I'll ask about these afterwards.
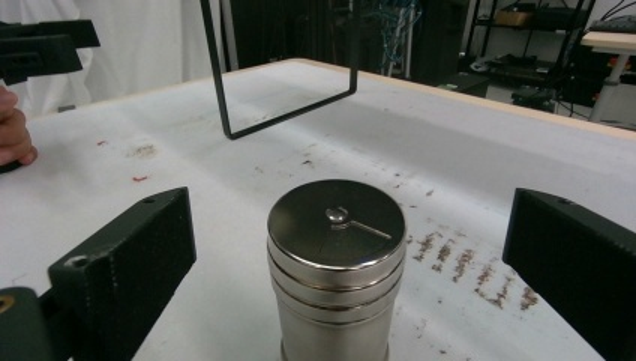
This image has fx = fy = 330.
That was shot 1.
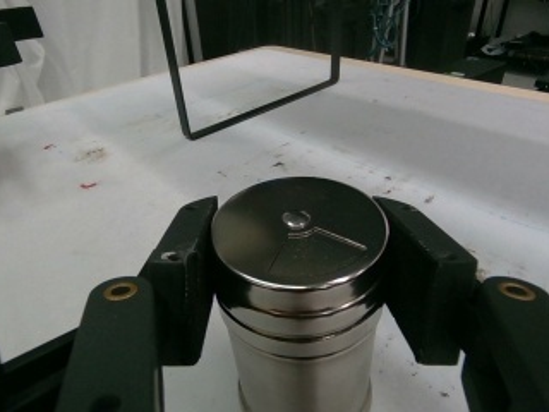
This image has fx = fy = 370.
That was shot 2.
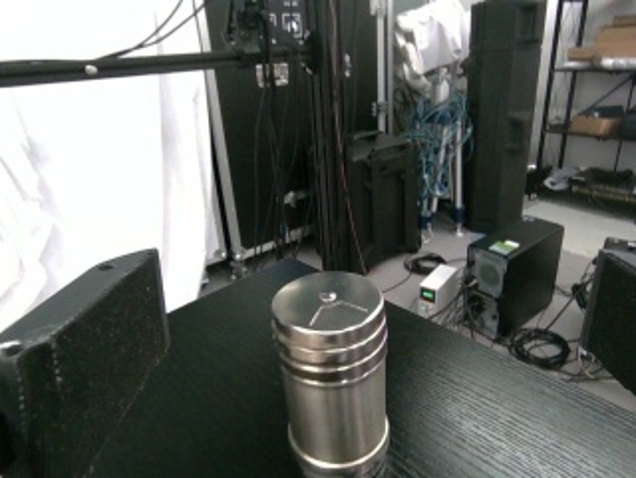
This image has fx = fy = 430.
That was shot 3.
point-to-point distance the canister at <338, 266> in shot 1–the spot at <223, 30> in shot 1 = 194.3 centimetres.
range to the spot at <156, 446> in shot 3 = 46.6 centimetres.
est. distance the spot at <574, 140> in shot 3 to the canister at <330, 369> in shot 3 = 327.9 centimetres.
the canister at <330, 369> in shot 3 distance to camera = 14.6 centimetres.
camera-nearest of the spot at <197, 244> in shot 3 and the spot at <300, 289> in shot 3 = The spot at <300, 289> in shot 3.
